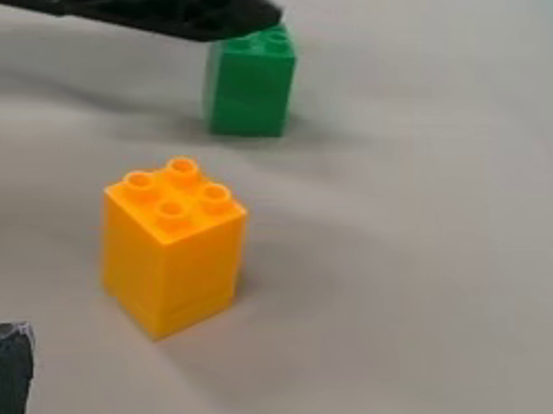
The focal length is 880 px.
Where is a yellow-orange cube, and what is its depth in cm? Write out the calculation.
Pixel: (173, 226)
Opposite edges: (174, 158), (174, 330)
Size in the image = 330 − 158 = 172 px
Actual size ≈ 5.0 cm
Depth = focal length × actual size / size in the image = 880 × 5.0 / 172 = 25.6 cm
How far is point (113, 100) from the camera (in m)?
0.352
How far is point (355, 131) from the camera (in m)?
0.367
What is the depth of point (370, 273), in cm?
29.6
